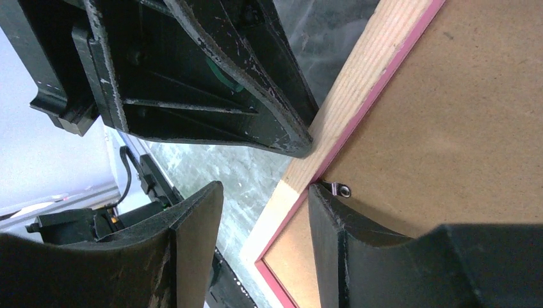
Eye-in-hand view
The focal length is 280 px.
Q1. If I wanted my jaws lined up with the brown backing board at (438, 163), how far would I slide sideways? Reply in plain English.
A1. It's 66 mm right.

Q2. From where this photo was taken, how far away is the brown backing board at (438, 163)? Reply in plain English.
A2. Around 102 mm.

